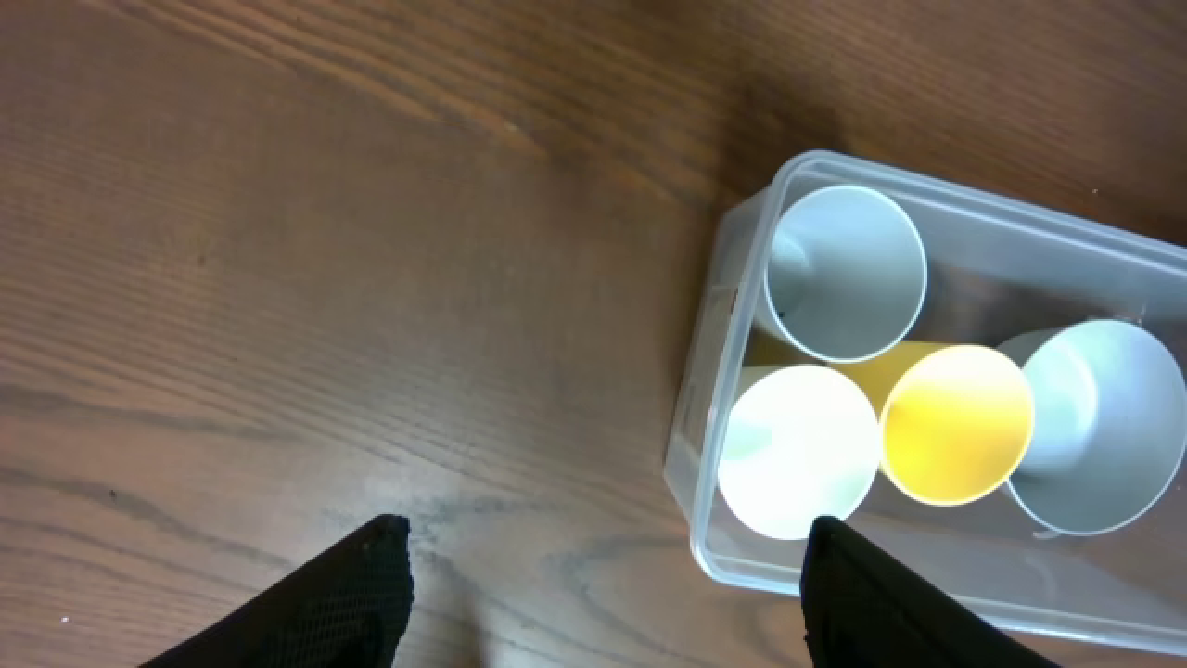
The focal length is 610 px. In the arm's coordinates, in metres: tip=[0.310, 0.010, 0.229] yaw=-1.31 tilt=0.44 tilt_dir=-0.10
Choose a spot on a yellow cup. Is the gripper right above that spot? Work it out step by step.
Yellow cup: pixel (946, 390)
Where the gripper would land: (528, 374)
Error right in the picture ~ 0.193 m
Error up in the picture ~ -0.001 m
Picture right, in the arm's axes = (cos(yaw), sin(yaw)) = (cos(-1.31), sin(-1.31)) = (0.258, -0.966)
Picture up, in the arm's axes = (-sin(yaw), cos(yaw)) = (0.966, 0.258)
Move = error right * picture right + error up * picture up = 0.193 * (0.258, -0.966) + (-0.001) * (0.966, 0.258) = (0.049, -0.187) m
Goal = tip + move = (0.310, 0.010) + (0.049, -0.187) = (0.359, -0.177) m
Length of the move = sqrt(0.049**2 + (-0.187)**2) = 0.193 m
Lined up (within 0.02 m)? 0.193 >= 0.02, so no
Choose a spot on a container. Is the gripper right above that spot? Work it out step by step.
Container: pixel (1035, 269)
Where the gripper would land: (528, 374)
Error right in the picture ~ 0.280 m
Error up in the picture ~ 0.061 m
Picture right, in the arm's axes = (cos(yaw), sin(yaw)) = (cos(-1.31), sin(-1.31)) = (0.258, -0.966)
Picture up, in the arm's axes = (-sin(yaw), cos(yaw)) = (0.966, 0.258)
Move = error right * picture right + error up * picture up = 0.280 * (0.258, -0.966) + 0.061 * (0.966, 0.258) = (0.131, -0.255) m
Goal = tip + move = (0.310, 0.010) + (0.131, -0.255) = (0.441, -0.245) m
Length of the move = sqrt(0.131**2 + (-0.255)**2) = 0.287 m
Lined up (within 0.02 m)? 0.287 >= 0.02, so no
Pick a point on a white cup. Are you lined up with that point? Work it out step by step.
White cup: pixel (1098, 466)
Where the gripper would land: (528, 374)
Error right in the picture ~ 0.335 m
Error up in the picture ~ -0.054 m
Picture right, in the arm's axes = (cos(yaw), sin(yaw)) = (cos(-1.31), sin(-1.31)) = (0.258, -0.966)
Picture up, in the arm's axes = (-sin(yaw), cos(yaw)) = (0.966, 0.258)
Move = error right * picture right + error up * picture up = 0.335 * (0.258, -0.966) + (-0.054) * (0.966, 0.258) = (0.034, -0.338) m
Goal = tip + move = (0.310, 0.010) + (0.034, -0.338) = (0.344, -0.328) m
Length of the move = sqrt(0.034**2 + (-0.338)**2) = 0.340 m
Lined up (within 0.02 m)? 0.340 >= 0.02, so no
